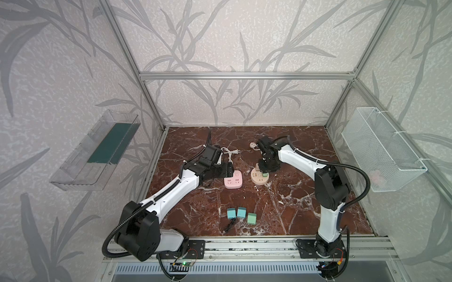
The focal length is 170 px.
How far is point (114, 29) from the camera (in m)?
0.770
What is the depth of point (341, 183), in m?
0.526
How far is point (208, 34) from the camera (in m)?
0.829
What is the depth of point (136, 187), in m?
0.972
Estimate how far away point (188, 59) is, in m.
0.916
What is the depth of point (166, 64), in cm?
93.9
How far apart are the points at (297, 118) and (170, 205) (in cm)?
104.1
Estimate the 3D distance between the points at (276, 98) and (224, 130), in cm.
40.8
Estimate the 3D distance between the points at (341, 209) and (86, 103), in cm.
98.0
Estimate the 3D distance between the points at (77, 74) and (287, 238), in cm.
107.5
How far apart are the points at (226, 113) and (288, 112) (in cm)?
43.7
